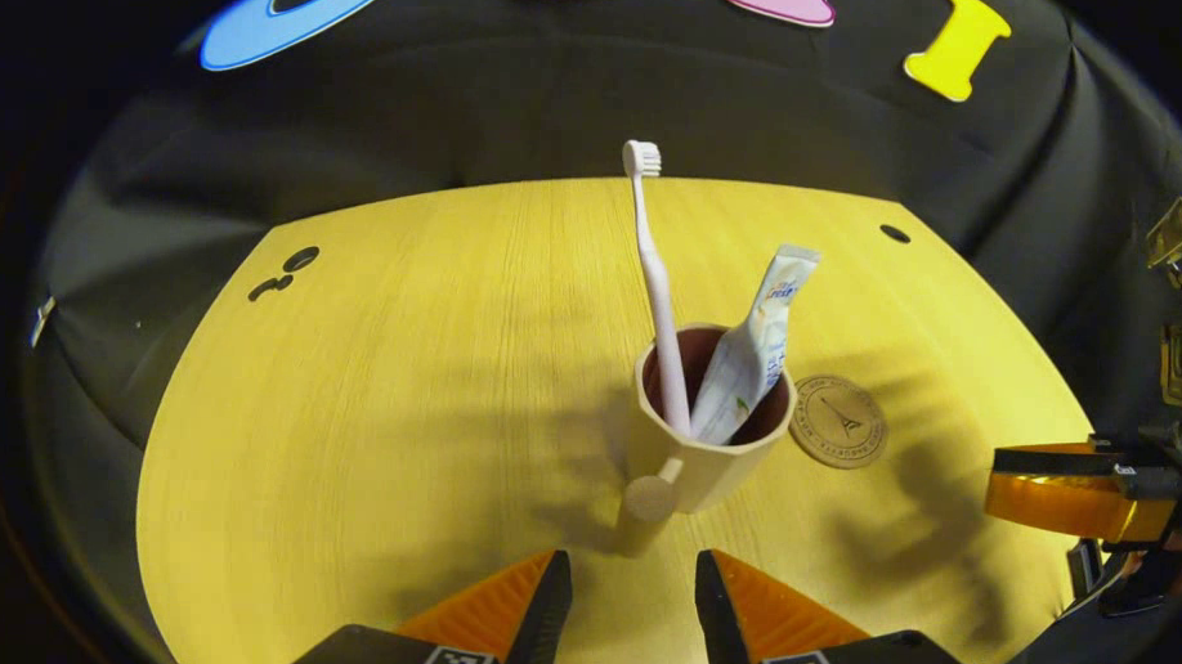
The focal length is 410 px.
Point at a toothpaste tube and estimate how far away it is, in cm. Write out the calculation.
Position in the image: (743, 371)
Opposite edges: (725, 333), (783, 356)
Span in the image = √((783 − 725)² + (356 − 333)²) = 62 px
Physical span ≈ 3.1 cm
Depth = focal length × physical span / span in the image = 410 × 3.1 / 62 = 20.5 cm
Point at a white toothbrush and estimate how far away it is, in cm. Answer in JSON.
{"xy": [640, 156], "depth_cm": 15.8}
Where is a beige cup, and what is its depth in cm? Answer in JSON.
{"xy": [686, 471], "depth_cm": 18.7}
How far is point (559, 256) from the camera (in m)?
0.392
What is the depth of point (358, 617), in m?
0.170
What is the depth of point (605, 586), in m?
0.212
